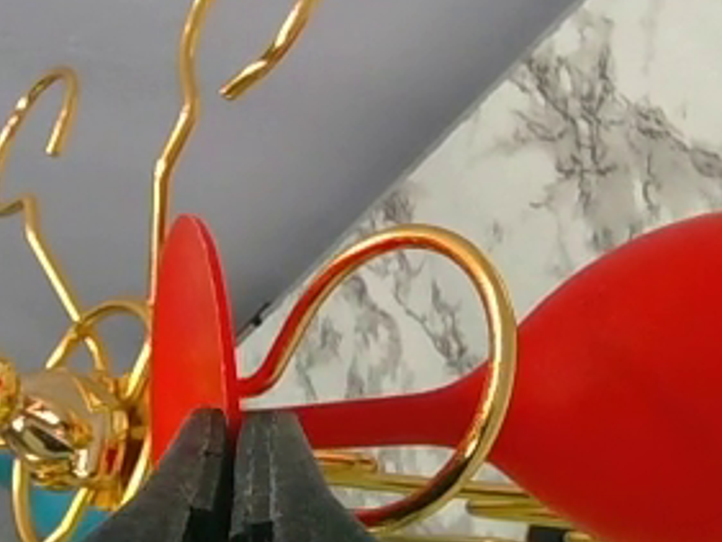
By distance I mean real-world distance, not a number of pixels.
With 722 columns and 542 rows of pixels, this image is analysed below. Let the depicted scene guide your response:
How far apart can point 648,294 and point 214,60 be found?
440 millimetres

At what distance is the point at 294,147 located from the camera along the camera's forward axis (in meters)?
0.65

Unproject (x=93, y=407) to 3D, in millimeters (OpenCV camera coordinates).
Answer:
(-62, 32, 230)

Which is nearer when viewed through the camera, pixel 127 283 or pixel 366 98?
pixel 366 98

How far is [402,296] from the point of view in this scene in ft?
1.99

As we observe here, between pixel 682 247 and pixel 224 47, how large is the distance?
0.43 metres

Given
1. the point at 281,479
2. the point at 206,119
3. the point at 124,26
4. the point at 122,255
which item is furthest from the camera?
the point at 122,255

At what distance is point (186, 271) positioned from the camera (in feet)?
0.54

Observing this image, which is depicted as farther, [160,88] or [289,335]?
[160,88]

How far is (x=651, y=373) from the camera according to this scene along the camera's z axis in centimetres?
18.0

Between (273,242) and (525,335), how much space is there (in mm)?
515

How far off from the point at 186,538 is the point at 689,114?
1.509 ft

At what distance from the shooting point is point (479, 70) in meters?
0.64

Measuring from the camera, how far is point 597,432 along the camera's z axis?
181 mm

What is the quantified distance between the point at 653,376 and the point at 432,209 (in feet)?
1.43

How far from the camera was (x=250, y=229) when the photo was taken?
687 millimetres

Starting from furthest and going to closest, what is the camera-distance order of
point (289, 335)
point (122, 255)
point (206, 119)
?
point (122, 255) > point (206, 119) > point (289, 335)

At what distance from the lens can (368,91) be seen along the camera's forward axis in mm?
633

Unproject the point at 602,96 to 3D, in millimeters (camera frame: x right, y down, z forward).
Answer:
(127, -92, 550)

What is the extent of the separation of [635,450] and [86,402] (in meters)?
0.12

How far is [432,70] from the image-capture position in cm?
63.3

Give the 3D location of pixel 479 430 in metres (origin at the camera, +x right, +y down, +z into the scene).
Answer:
(0.018, 0.025, 0.160)

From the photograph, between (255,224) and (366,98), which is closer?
(366,98)
